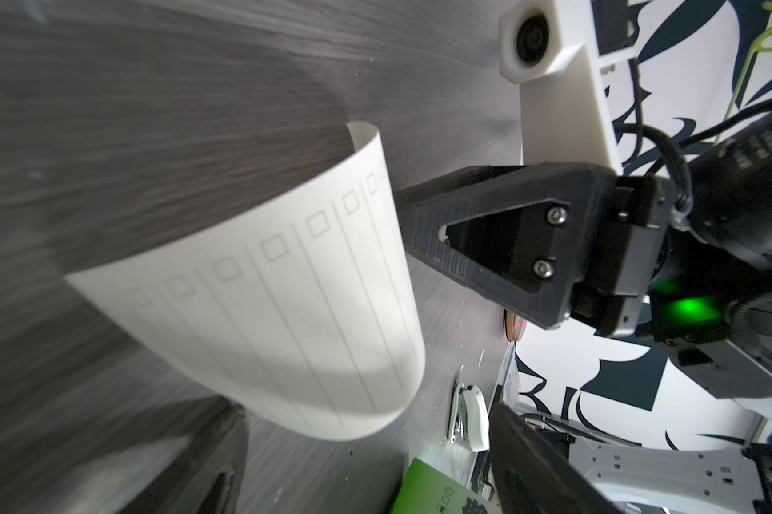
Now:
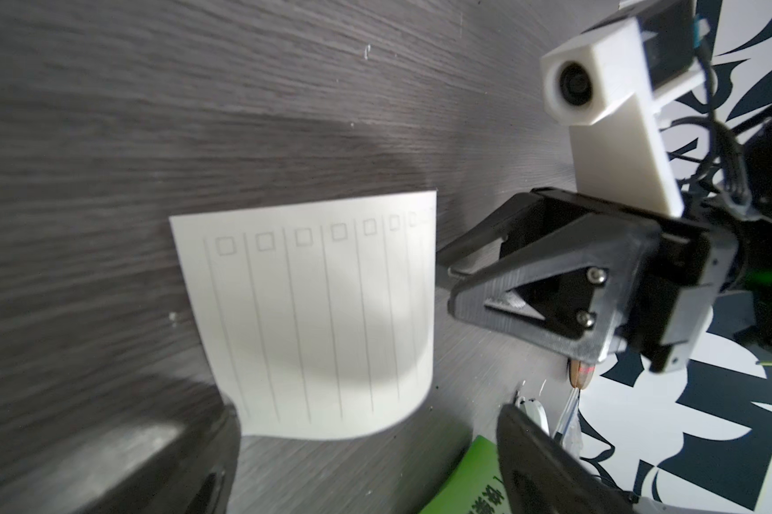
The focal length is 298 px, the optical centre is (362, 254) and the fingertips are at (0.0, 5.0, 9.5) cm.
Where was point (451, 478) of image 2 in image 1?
out of view
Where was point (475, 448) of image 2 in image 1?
[412, 475]
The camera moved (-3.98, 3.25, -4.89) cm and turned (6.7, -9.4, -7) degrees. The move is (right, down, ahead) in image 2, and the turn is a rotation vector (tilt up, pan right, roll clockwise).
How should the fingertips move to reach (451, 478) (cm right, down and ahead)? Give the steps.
Same point in image 1: out of view, so can't triangulate
Depth by eye ≈ 21.3 cm
Right of the camera ≈ 6.4 cm
Down from the camera ≈ 15.1 cm
From the fingertips = (right, down, depth) - fingertips = (6.4, 15.1, 21.3) - (0.0, 5.0, 9.5) = (6.4, 10.1, 11.8) cm
If I closed now, would that point be between the fingertips? no
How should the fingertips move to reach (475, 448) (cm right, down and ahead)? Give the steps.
Same point in image 1: (412, 475)
Lens distortion: small
With the camera's turn undone = (412, 475) rotated by (-6.7, 9.4, 7) degrees = (438, 553)
Shift in y = 553 - 448 = 105 px
Pixels from centre = 553 - 254 = 299 px
Depth = (focal length * move down - pixels from centre * move ahead) / shift = (298 * 3.25 - 299 * (-4.89)) / 105 = (968.5 - (-1462.11)) / 105 = 2430.61 / 105 = 23.1 cm
Right of the camera ≈ 8.8 cm
Down from the camera ≈ 14.2 cm
From the fingertips = (right, down, depth) - fingertips = (8.8, 14.2, 23.1) - (0.0, 5.0, 9.5) = (8.8, 9.2, 13.6) cm
If I closed now, would that point be between the fingertips? no
